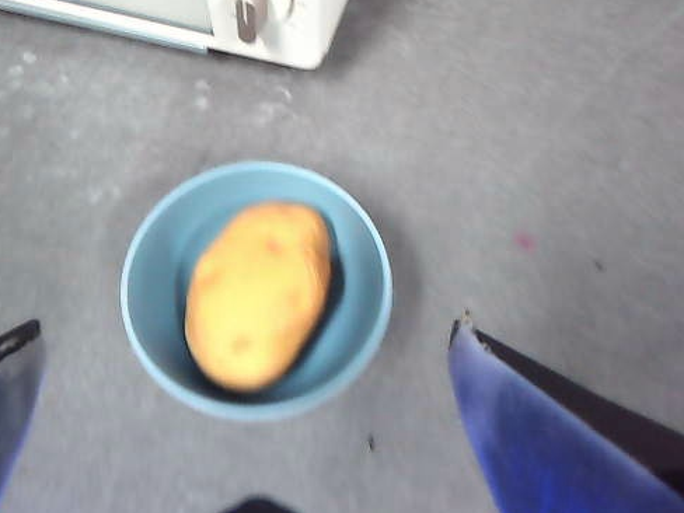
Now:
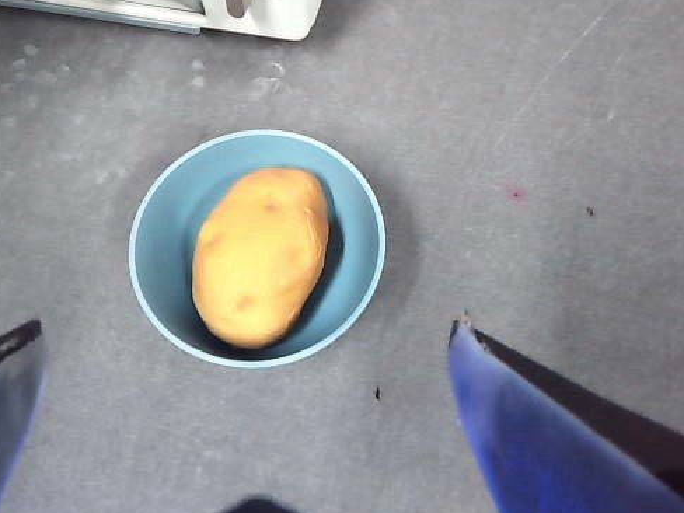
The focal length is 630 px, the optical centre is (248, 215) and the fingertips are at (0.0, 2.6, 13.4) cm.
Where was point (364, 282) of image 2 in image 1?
[364, 328]
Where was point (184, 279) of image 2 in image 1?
[177, 314]
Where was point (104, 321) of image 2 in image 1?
[90, 350]
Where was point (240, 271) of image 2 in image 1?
[237, 311]
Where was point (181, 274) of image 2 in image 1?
[174, 308]
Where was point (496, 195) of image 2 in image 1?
[504, 242]
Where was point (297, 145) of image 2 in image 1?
[302, 180]
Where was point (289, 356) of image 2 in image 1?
[282, 402]
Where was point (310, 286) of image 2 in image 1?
[309, 330]
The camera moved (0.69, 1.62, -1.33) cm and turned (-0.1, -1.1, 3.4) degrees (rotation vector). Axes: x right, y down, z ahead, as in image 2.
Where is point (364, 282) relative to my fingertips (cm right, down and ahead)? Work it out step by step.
Same point in image 1: (364, 328)
Lens distortion: small
Without the rotation = (364, 328) rotated by (0.1, 1.1, -3.4) degrees = (383, 320)
Disparity in y = 320 - 282 = 38 px
Pixels from centre = 320 - 215 = 105 px
Depth = (focal length × move down - pixels from centre × move ahead) / disparity = (630 × 1.62 - 105 × (-1.33)) / 38 = (1020.6 - (-139.65)) / 38 = 1160.25 / 38 = 30.5 cm
Right of the camera = (x - centre x) × depth / focal length = (364 - 248) × 30.5 / 630 = 5.6 cm
Down from the camera = (y - centre y) × depth / focal length = (282 - 215) × 30.5 / 630 = 3.2 cm
Offset = (right, down, depth) - fingertips = (5.6, 3.2, 30.5) - (0.0, 2.6, 13.4) = (5.6, 0.6, 17.1) cm
Would the fingertips close on that exact spot? no
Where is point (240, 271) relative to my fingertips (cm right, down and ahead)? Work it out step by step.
Same point in image 1: (237, 311)
Lens distortion: small
Without the rotation = (237, 311) rotated by (0.1, 1.1, -3.4) degrees = (255, 310)
Disparity in y = 310 - 271 = 39 px
Pixels from centre = 310 - 215 = 95 px
Depth = (focal length × move down - pixels from centre × move ahead) / disparity = (630 × 1.62 - 95 × (-1.33)) / 39 = (1020.6 - (-126.35)) / 39 = 1146.95 / 39 = 29.4 cm
Right of the camera = (x - centre x) × depth / focal length = (240 - 248) × 29.4 / 630 = -0.4 cm
Down from the camera = (y - centre y) × depth / focal length = (271 - 215) × 29.4 / 630 = 2.6 cm
Offset = (right, down, depth) - fingertips = (-0.4, 2.6, 29.4) - (0.0, 2.6, 13.4) = (-0.4, 0.0, 16.0) cm
Would the fingertips close on that exact spot? no
